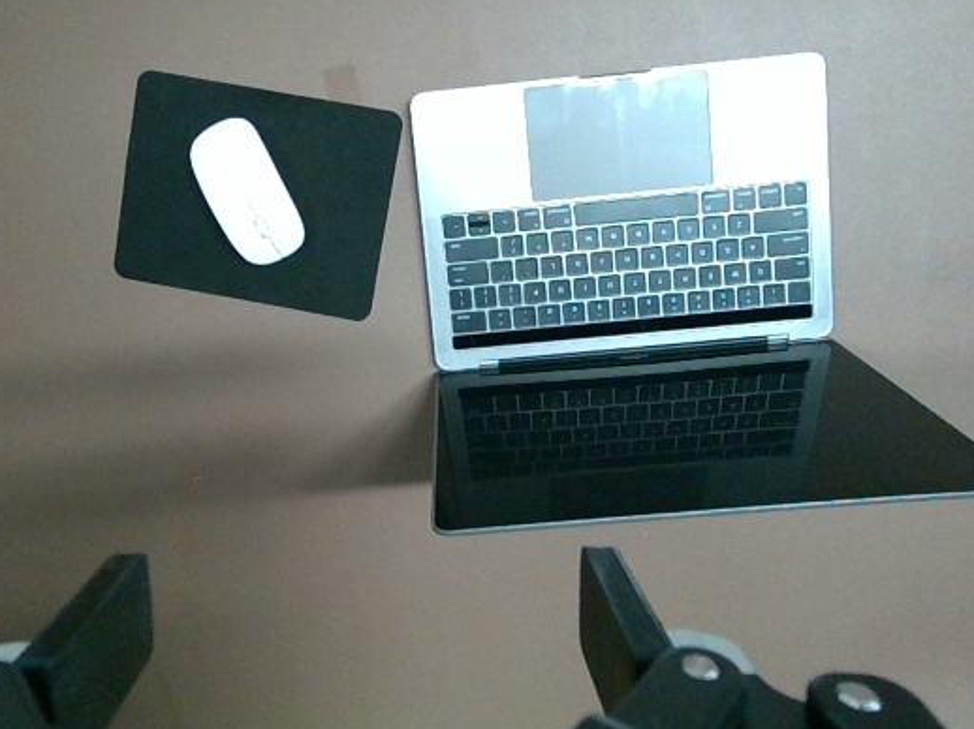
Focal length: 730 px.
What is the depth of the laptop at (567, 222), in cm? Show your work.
Actual size ≈ 30.1 cm
Edges: (424, 237), (828, 196)
Size in pixels = √((828 - 424)² + (237 - 196)²) = 406 px
Depth = focal length · actual size / size in pixels = 730 · 30.1 / 406 = 54.1 cm
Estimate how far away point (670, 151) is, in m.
0.537
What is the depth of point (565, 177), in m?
0.542
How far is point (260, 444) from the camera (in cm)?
58.5
